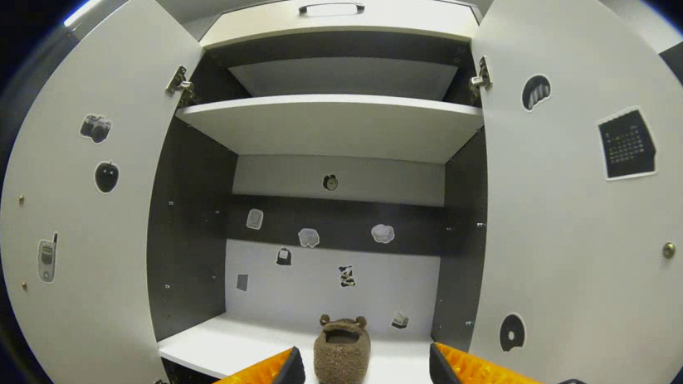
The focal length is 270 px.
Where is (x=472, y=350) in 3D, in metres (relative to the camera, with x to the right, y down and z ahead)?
(0.157, 0.213, 0.237)

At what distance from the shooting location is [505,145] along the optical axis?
25.1 cm

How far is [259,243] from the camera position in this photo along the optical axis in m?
0.592

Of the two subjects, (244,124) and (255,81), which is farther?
(255,81)

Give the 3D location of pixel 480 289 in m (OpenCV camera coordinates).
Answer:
(0.185, 0.143, 0.298)

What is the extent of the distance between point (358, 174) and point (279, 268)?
30.4 cm

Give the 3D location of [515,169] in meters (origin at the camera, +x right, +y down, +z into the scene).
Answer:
(0.174, -0.031, 0.227)

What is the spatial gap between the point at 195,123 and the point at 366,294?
1.767ft

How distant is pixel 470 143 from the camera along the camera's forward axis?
16.59 inches

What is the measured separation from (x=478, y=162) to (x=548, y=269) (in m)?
0.252

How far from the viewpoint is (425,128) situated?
1.399 ft

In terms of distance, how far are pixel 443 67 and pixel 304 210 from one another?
463 mm

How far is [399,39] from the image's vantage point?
0.378 metres

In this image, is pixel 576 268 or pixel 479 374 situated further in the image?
pixel 576 268

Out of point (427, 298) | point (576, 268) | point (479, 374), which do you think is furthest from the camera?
point (427, 298)

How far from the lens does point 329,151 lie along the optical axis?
1.959ft

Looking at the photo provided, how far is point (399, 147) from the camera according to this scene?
0.527 meters

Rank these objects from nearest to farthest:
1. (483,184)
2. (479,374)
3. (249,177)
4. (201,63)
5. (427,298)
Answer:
(479,374) → (483,184) → (201,63) → (427,298) → (249,177)

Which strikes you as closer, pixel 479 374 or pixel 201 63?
pixel 479 374

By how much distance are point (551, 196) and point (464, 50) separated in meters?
0.358

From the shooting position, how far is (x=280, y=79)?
0.569m

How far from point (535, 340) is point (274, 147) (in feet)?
1.975

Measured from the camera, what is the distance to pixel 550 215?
16.2cm
